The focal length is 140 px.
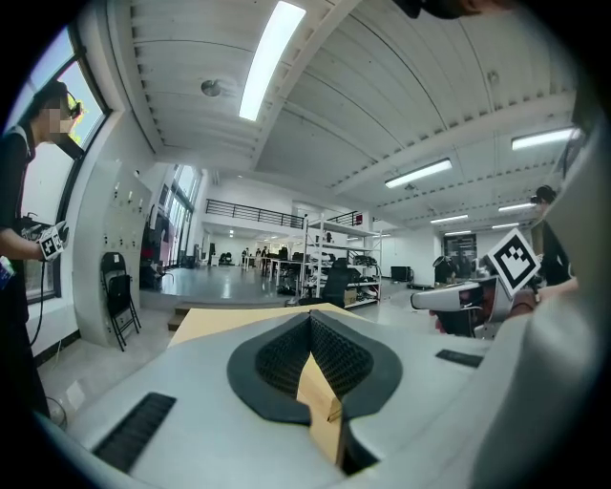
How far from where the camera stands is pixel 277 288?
3272 mm

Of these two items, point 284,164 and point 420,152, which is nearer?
point 420,152

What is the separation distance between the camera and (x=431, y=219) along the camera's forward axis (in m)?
4.120

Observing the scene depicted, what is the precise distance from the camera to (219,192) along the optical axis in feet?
13.563

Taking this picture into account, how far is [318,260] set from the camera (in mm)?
2479

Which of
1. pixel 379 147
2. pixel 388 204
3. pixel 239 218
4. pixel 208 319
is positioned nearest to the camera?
pixel 208 319

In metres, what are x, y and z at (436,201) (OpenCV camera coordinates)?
(3.576, -1.169, 3.109)

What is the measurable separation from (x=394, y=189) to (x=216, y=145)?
371.0 centimetres

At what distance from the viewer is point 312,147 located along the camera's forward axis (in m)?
1.996

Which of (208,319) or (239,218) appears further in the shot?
(239,218)

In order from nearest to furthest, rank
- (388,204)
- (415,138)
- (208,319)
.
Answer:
(208,319), (415,138), (388,204)

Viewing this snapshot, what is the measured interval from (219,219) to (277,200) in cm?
205.3

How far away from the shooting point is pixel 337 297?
70.78 inches

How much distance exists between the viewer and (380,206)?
399.9 centimetres

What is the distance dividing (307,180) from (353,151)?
3.996ft

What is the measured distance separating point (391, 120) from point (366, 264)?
2.695m

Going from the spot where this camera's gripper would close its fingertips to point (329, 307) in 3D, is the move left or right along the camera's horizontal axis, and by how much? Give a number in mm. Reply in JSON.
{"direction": "right", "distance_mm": 163}

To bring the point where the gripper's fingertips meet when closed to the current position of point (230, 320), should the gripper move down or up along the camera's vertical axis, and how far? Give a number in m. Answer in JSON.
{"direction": "down", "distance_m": 0.345}

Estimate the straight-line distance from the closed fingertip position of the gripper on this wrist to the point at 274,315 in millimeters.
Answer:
814

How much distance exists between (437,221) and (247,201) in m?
6.493

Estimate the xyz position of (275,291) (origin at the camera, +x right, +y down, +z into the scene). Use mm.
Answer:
(-702, 1050, 3040)

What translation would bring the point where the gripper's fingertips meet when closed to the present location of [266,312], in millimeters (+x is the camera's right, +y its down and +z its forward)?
(-261, 376, 722)

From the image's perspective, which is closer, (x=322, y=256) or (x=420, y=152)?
(x=420, y=152)

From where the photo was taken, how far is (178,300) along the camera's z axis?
173.1cm

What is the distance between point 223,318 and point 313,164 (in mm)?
2626

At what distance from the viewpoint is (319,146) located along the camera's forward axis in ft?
6.461

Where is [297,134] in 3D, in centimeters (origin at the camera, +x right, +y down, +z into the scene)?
(-14.1, -155.2, 173.8)
